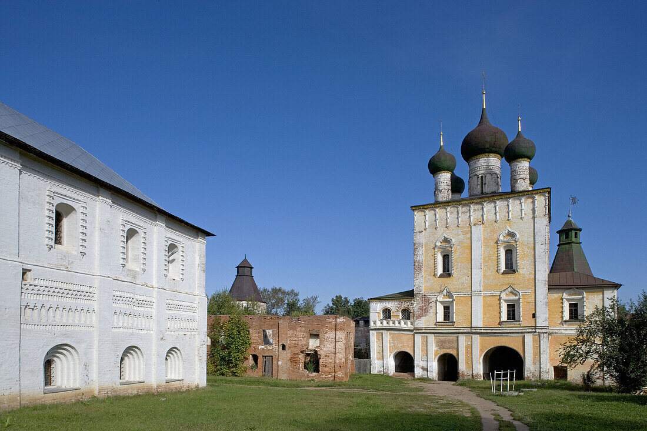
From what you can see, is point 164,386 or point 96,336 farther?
point 164,386

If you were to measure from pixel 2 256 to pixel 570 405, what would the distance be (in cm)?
1551

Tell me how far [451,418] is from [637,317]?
11533 millimetres

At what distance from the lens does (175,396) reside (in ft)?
56.4

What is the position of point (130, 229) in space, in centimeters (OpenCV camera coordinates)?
(-585, 41, 1736)

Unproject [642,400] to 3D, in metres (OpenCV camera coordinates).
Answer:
(10.07, 5.86, 18.08)

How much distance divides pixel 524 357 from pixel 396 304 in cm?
737

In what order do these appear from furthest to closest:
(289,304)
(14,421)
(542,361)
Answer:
(289,304)
(542,361)
(14,421)

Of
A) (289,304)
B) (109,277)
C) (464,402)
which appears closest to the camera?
(109,277)

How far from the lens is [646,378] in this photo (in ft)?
68.3

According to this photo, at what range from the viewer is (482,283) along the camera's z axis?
30.3 m

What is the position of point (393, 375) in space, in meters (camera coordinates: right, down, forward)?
(3.90, 8.88, 31.75)

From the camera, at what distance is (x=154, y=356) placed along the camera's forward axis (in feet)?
58.2

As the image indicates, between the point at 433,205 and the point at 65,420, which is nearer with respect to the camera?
the point at 65,420

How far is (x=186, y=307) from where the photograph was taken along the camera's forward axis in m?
20.2

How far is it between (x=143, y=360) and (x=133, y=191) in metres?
5.38

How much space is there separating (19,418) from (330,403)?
27.7 feet

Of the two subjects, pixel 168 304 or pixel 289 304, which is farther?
pixel 289 304

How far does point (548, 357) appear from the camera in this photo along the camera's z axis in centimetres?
2820

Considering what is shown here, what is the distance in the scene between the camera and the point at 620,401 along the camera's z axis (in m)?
17.9

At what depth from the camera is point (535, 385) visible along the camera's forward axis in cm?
2580

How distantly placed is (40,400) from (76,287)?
2766 millimetres

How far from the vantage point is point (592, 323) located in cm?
2278
